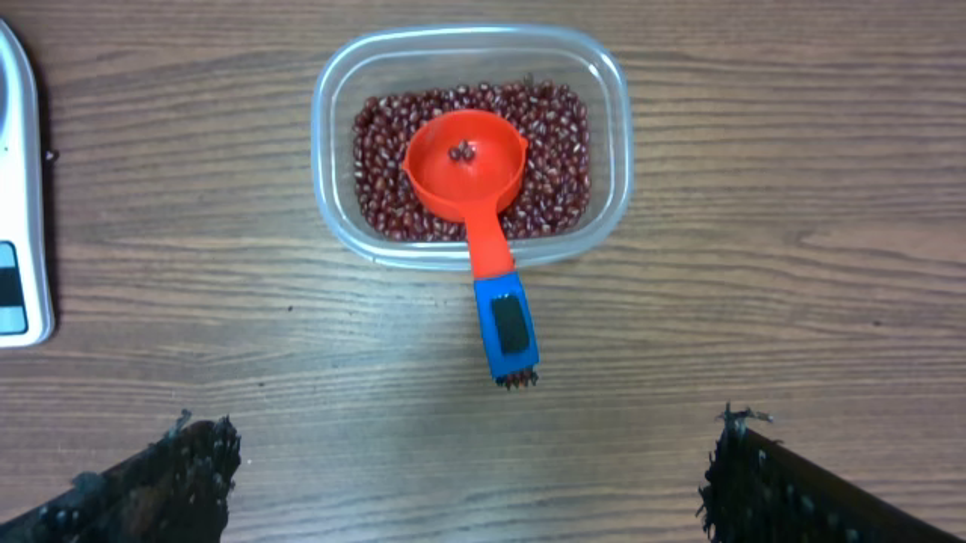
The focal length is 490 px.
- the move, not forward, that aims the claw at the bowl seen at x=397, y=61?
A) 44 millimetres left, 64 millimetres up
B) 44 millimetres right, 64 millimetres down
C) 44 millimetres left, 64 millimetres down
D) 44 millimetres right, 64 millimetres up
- A) 44 millimetres left, 64 millimetres up
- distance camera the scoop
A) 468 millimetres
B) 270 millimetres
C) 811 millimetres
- B) 270 millimetres
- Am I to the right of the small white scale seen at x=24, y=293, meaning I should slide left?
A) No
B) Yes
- B) Yes
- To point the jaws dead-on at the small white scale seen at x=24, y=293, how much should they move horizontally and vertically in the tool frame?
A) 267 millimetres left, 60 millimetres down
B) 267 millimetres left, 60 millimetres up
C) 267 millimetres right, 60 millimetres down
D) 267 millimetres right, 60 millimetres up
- A) 267 millimetres left, 60 millimetres down
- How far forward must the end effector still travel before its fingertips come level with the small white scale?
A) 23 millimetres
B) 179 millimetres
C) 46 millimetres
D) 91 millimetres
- B) 179 millimetres
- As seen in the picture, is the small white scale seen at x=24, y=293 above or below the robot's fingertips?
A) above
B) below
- A) above
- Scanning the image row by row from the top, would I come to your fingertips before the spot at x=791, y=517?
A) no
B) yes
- B) yes
